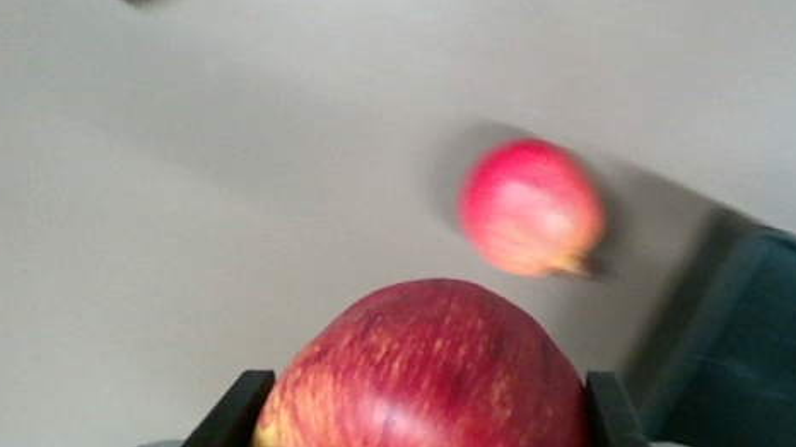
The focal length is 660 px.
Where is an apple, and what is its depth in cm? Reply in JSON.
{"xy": [421, 441], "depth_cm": 11.1}
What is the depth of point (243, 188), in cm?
45.2
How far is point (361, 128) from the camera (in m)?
0.434
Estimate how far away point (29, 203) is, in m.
0.478
